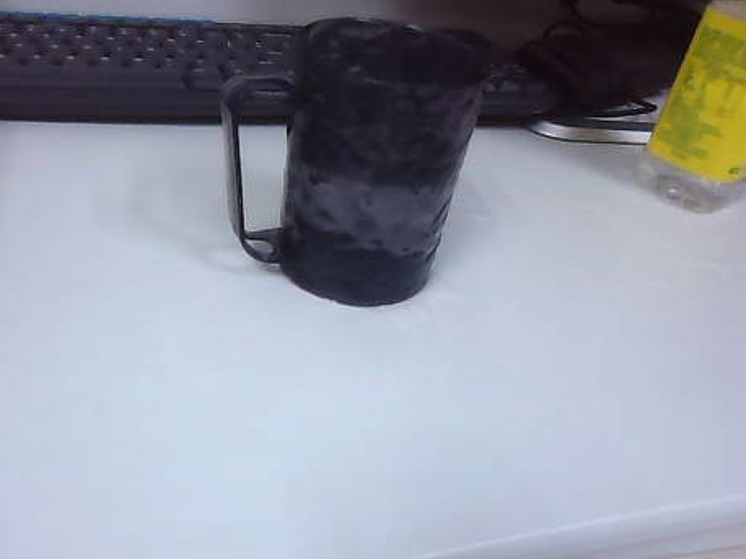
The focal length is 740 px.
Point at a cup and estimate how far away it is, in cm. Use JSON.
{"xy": [381, 95], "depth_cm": 26.3}
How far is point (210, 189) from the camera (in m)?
0.39
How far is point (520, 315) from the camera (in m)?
0.34
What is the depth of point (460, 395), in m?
0.29
